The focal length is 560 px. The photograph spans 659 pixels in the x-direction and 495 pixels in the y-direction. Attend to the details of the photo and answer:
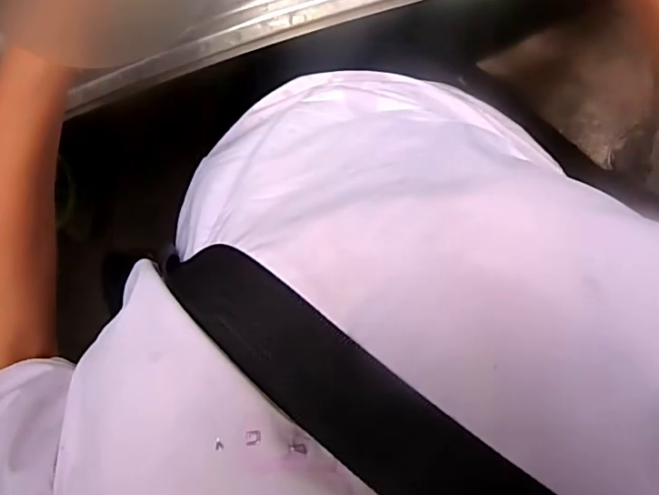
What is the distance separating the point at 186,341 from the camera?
0.178m

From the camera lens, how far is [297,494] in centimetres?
13.9

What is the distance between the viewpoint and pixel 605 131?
22.90 inches

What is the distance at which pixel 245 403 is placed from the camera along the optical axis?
6.20 inches

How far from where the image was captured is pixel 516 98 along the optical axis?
0.825 meters
